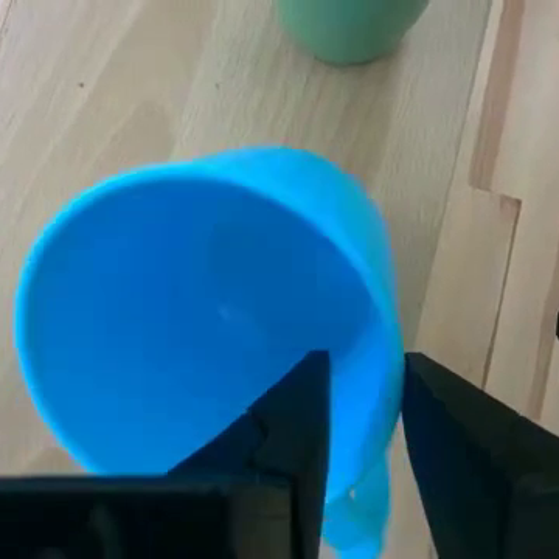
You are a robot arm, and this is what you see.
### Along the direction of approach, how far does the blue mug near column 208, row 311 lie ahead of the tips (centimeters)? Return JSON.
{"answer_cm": 4.3}

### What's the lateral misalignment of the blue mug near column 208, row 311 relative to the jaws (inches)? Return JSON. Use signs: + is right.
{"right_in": -1.7}

